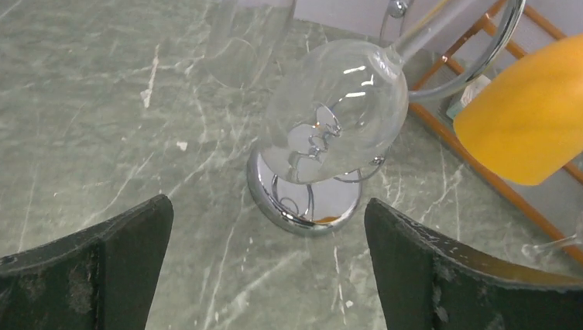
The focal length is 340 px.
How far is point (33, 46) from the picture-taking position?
14.77 inches

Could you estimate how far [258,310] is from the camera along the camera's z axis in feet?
1.091

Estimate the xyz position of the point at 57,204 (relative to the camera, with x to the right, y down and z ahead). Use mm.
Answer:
(-224, 38, 311)

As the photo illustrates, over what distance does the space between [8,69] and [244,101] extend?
265 millimetres

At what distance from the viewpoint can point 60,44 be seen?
0.388 meters

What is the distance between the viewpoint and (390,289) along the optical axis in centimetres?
11.5

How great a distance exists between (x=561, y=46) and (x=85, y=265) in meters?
0.287

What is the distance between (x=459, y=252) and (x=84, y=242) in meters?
0.100

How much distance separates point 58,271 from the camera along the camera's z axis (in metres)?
0.072

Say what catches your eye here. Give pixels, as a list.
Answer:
- shiny chrome wire rack (303, 207)
- clear wine glass (334, 122)

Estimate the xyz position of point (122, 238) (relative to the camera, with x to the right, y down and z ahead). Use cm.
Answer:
(-5.2, 2.2, 10.1)

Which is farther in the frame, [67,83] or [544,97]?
[67,83]

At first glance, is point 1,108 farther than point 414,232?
Yes

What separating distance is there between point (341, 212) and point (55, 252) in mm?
340

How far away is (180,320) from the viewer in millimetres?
305

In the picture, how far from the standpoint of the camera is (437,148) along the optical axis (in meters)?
0.530

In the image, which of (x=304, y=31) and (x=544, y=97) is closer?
(x=544, y=97)

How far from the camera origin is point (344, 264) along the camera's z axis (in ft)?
1.272
